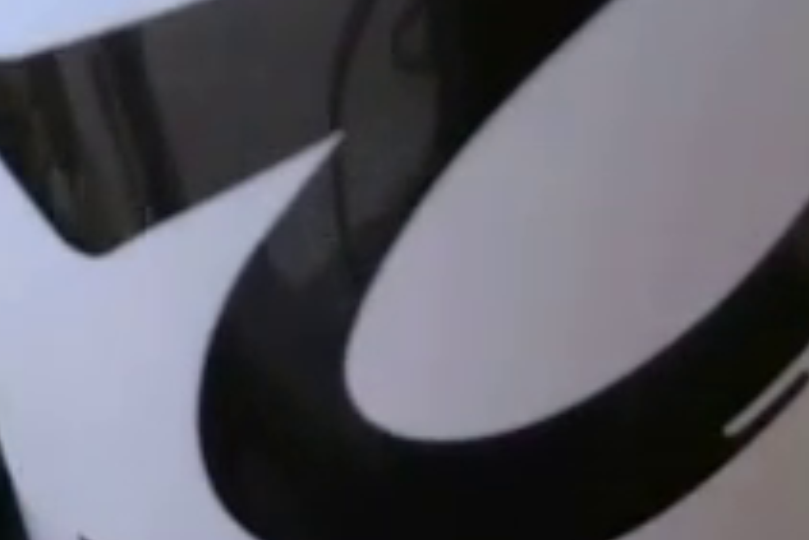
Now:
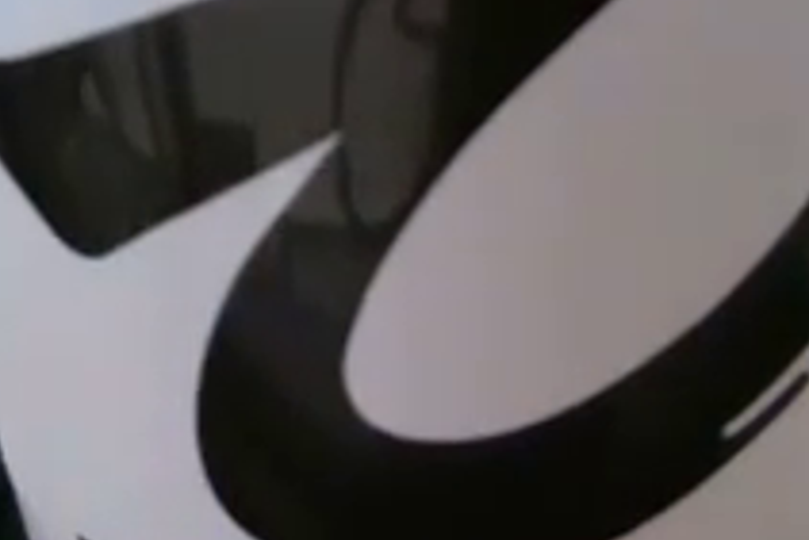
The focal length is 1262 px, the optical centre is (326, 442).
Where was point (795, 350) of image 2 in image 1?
on the gripper
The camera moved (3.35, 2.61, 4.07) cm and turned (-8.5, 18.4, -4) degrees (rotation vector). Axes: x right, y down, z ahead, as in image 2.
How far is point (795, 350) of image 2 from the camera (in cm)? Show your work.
In image 1: it moves with the camera, so can't triangulate
Estimated depth ≈ 5.9 cm
